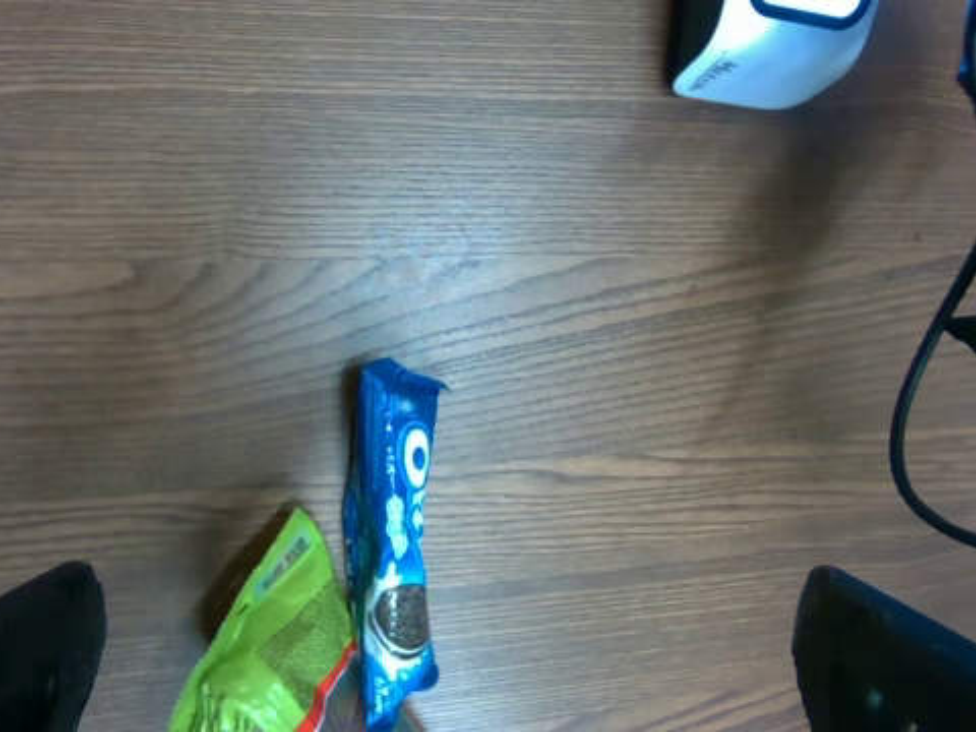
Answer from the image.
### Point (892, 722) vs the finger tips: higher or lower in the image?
lower

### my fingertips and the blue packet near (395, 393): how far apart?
about 9.3 inches

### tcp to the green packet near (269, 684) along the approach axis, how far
about 5.3 inches

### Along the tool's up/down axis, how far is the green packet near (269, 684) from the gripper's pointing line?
down by 7.5 inches

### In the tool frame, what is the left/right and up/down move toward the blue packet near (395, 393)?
left by 0.9 inches, down by 3.3 inches

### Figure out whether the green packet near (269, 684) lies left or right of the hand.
left

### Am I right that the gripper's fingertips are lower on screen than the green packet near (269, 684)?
no

